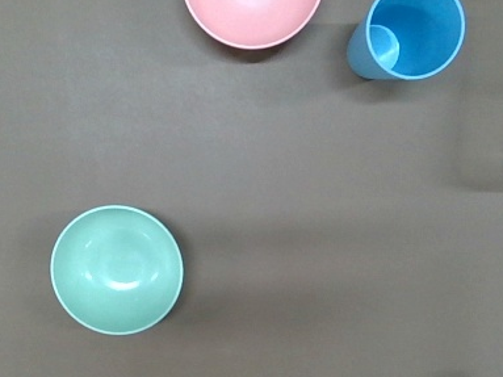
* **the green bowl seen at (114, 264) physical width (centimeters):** 13.6
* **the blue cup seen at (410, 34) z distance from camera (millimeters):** 503
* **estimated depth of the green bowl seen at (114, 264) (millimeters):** 562
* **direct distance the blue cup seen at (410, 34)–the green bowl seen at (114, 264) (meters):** 0.387
